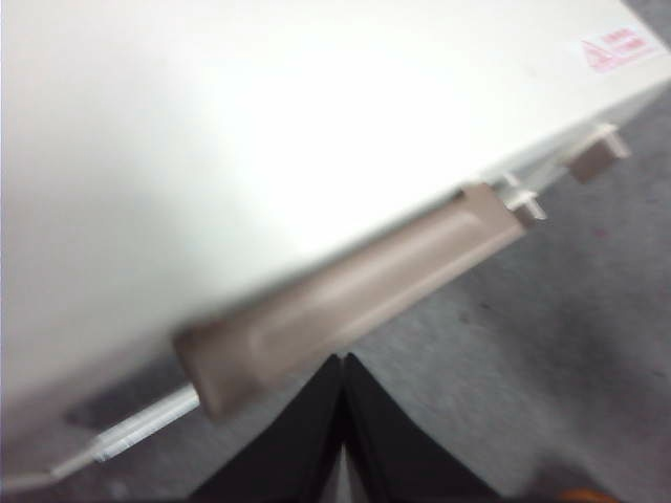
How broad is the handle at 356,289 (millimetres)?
27 mm

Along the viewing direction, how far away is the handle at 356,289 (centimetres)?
16.2 cm

